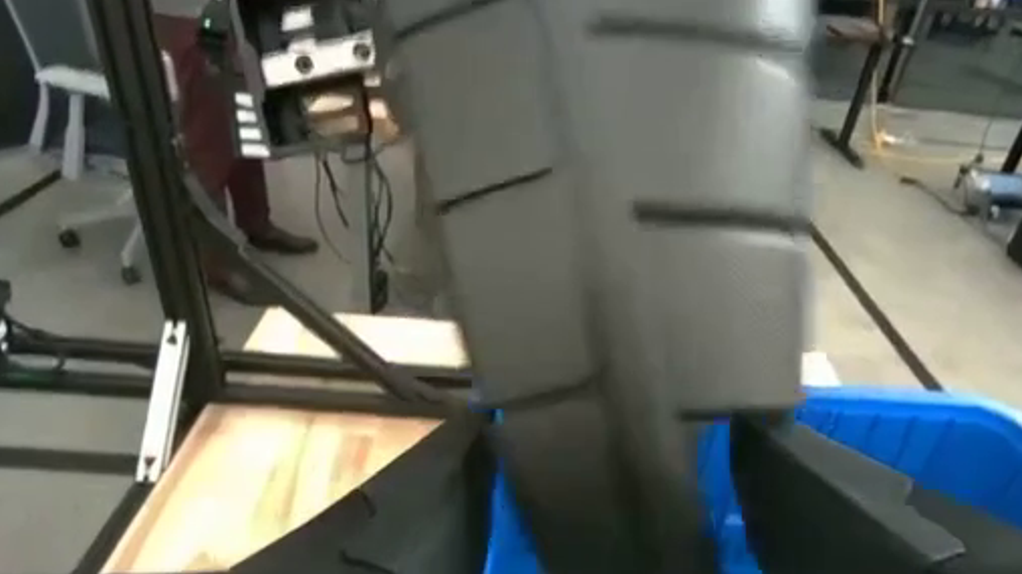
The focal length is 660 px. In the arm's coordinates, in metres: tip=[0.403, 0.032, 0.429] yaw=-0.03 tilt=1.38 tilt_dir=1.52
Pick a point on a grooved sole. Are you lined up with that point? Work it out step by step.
Grooved sole: pixel (609, 421)
Going straight down, the gripper lands at: (630, 427)
Error right in the image: about -0.006 m
Error up in the image: about -0.019 m
Image right, in the arm's axes = (cos(yaw), sin(yaw)) = (cos(-0.03), sin(-0.03)) = (1.000, -0.030)
Image up, in the arm's axes = (-sin(yaw), cos(yaw)) = (0.030, 1.000)
Move = error right * image right + error up * image up = -0.006 * (1.000, -0.030) + (-0.019) * (0.030, 1.000) = (-0.007, -0.019) m
New position = tip + move = (0.403, 0.032) + (-0.007, -0.019) = (0.396, 0.013) m
Distance to move = sqrt((-0.007)^2 + (-0.019)^2) = 0.02025 m
Lined up (within 0.02 m)? 0.02025 >= 0.02, so no
